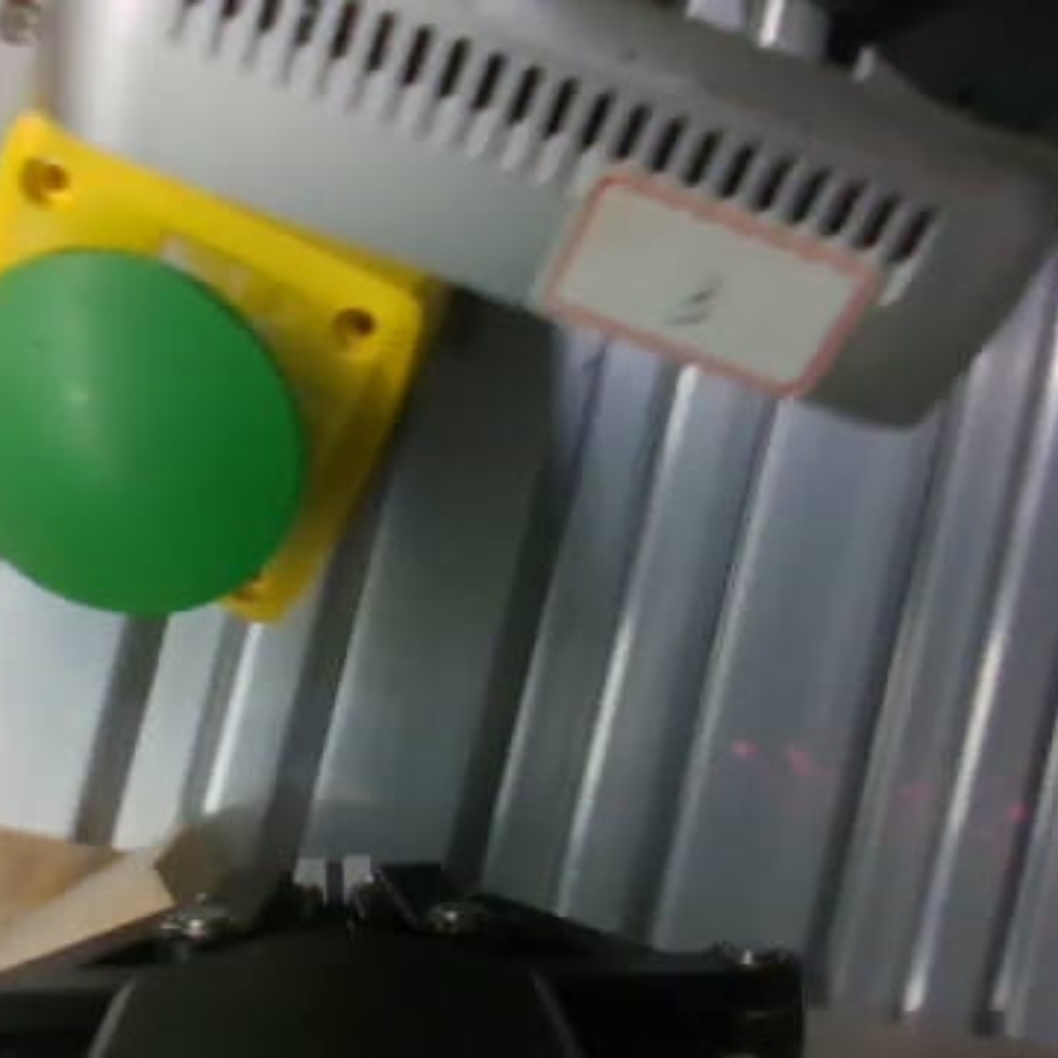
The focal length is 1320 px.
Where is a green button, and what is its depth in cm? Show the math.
Pixel: (116, 424)
Opposite edges: (41, 259), (190, 607)
Apparent size = sqrt((190 - 41)^2 + (607 - 259)^2) = 379 px
Actual size ≈ 5.8 cm
Distance from the camera = focal length * actual size / apparent size = 1320 * 5.8 / 379 = 20.2 cm
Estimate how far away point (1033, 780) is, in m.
0.295
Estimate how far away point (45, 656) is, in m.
0.290
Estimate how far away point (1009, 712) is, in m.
0.295
